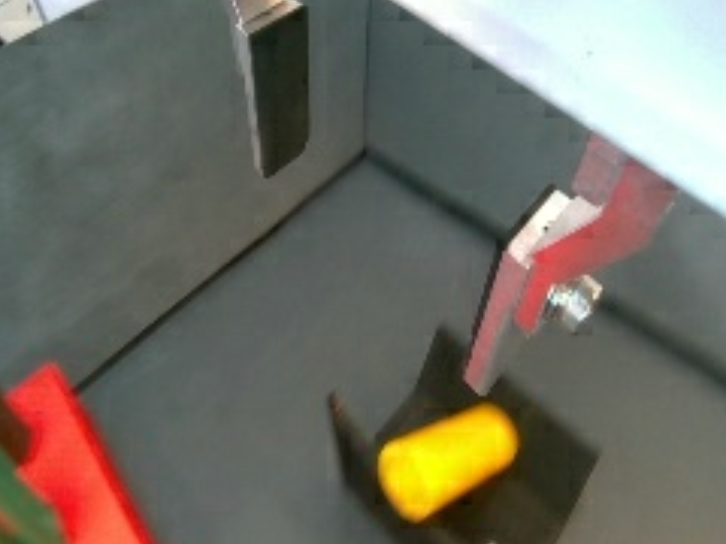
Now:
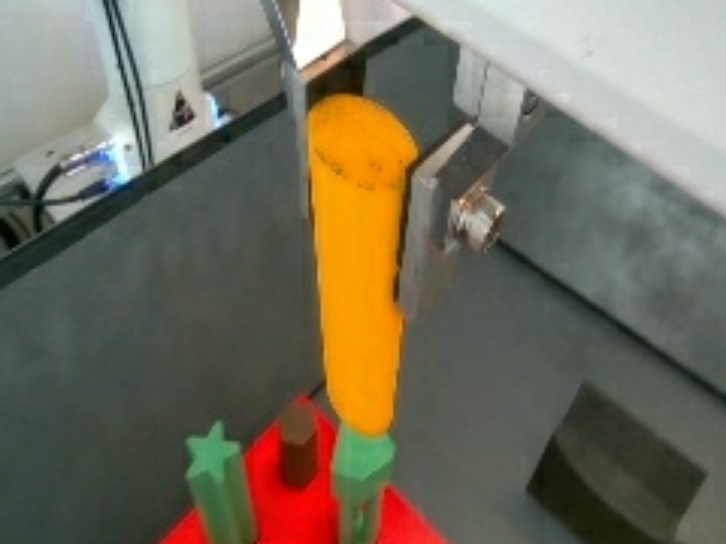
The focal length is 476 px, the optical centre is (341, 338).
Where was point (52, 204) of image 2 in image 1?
out of view
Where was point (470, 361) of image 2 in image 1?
[315, 313]
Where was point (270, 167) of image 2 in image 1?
[35, 87]
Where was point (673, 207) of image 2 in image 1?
hidden
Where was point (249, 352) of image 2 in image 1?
[5, 313]
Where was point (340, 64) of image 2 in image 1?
moved
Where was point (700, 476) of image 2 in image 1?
[589, 457]
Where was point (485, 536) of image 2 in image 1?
out of view
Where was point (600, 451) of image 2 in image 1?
hidden
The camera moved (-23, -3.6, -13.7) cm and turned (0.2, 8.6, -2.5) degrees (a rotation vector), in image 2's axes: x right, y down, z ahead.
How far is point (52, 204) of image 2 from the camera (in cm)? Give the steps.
Same point in image 1: out of view, so can't triangulate
Estimated depth ≈ 61.0 cm
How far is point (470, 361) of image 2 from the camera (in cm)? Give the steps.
Same point in image 1: (315, 313)
Lens distortion: small
With the camera's turn undone = (315, 313) rotated by (-0.2, -8.6, 2.5) degrees = (243, 311)
Disparity in x = 243 − 470 = -227 px
Pixels from centre = 243 − 341 = -98 px
Depth = (focal length × move right − pixels from centre × move ahead) ÷ disparity = (476 × (-23) − (-98) × (-13.7)) ÷ (-227) = (-10948 − 1342.6) ÷ (-227) = -12290.6 ÷ (-227) = 54.1 cm
